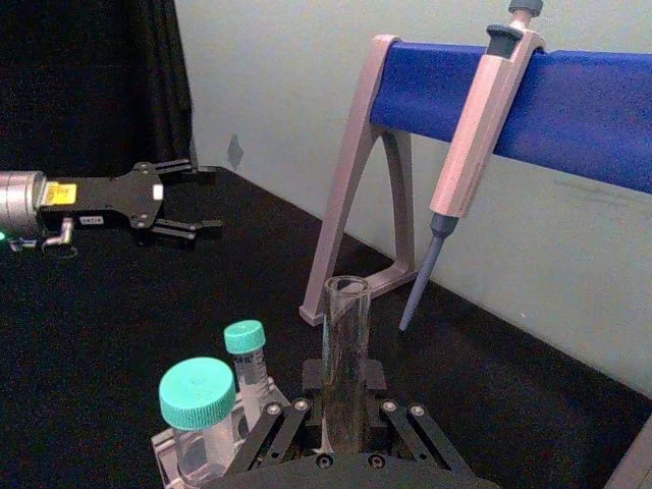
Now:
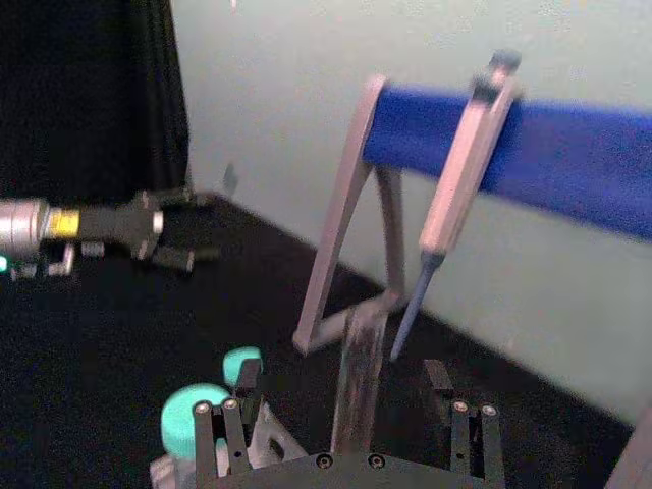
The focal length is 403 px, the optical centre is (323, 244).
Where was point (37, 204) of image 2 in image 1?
[32, 175]
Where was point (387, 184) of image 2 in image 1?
[396, 148]
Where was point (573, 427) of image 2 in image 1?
[587, 397]
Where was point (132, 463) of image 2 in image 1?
[139, 433]
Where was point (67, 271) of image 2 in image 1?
[66, 242]
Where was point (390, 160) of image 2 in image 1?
[400, 119]
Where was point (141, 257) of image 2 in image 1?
[140, 226]
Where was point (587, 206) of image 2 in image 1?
[613, 164]
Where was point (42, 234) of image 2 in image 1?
[38, 206]
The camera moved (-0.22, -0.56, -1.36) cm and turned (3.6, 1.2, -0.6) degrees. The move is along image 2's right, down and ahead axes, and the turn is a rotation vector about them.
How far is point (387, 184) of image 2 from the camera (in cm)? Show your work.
Match in image 1: (396, 148)
Lens distortion: small
With the camera's turn undone = (396, 148) rotated by (-3.6, -1.2, 0.6) degrees = (387, 175)
Shift in y = 175 - 184 = -9 px, too small to triangulate
Estimated depth ~ 41.7 cm
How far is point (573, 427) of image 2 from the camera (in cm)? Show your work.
Match in image 1: (587, 397)
Lens distortion: small
With the camera's turn undone = (587, 397) rotated by (-3.6, -1.2, 0.6) degrees = (580, 427)
Shift in x = 580 - 573 = 7 px, too small to triangulate
Estimated depth ~ 35.3 cm
